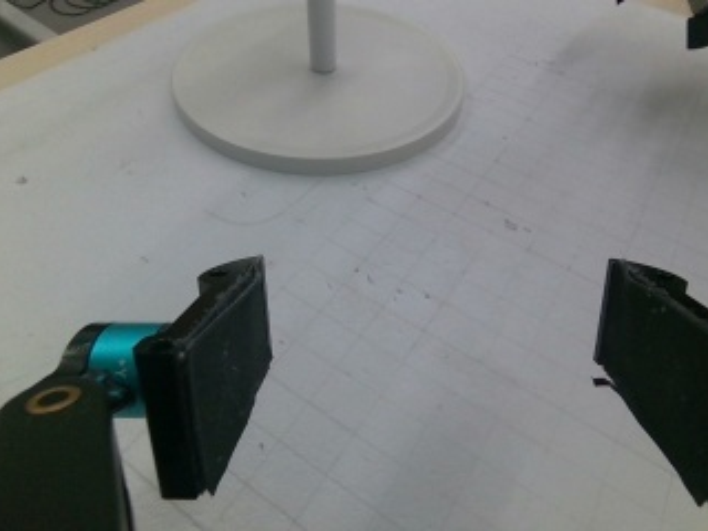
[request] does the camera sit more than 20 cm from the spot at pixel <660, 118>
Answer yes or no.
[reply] yes
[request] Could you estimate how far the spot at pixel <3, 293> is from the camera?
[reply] Close to 23.9 cm.
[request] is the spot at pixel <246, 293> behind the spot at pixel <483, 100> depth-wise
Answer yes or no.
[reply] no
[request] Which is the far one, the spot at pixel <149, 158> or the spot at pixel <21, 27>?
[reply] the spot at pixel <21, 27>
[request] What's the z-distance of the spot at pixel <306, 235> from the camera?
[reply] 26.5 cm, roughly.
